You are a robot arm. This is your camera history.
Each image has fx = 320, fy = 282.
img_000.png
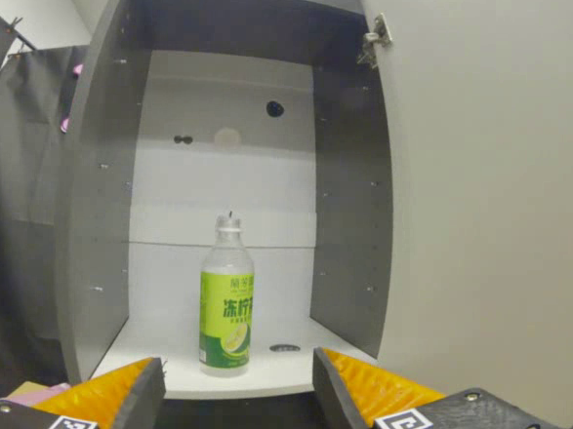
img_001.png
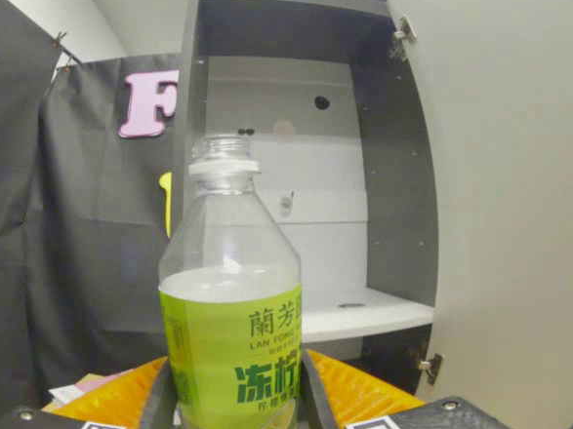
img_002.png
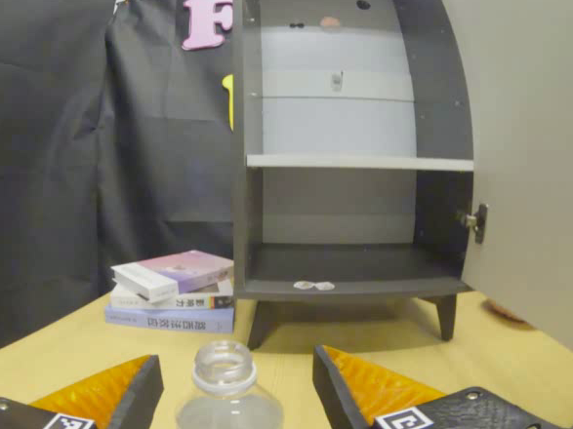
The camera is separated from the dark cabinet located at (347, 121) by 70.1 centimeters.
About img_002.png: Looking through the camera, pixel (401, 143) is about 71.3 centimeters away.
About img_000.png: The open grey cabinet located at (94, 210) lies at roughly 30.9 centimeters from the camera.
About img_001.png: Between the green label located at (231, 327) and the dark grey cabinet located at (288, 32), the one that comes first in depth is the green label.
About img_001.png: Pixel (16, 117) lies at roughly 75.6 centimeters from the camera.
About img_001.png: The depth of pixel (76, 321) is 79.6 centimeters.
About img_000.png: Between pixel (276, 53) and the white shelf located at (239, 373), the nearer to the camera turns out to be the white shelf located at (239, 373).
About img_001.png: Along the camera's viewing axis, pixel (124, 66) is 106.2 centimeters out.
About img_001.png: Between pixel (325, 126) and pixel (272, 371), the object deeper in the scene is pixel (325, 126).
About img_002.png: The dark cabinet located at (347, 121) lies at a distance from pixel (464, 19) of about 40.1 centimeters.
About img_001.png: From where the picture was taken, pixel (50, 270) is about 79.8 centimeters away.
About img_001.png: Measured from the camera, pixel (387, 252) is 61.2 centimeters away.
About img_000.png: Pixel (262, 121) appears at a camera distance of 61.5 centimeters.
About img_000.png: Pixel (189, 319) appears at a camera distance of 54.7 centimeters.
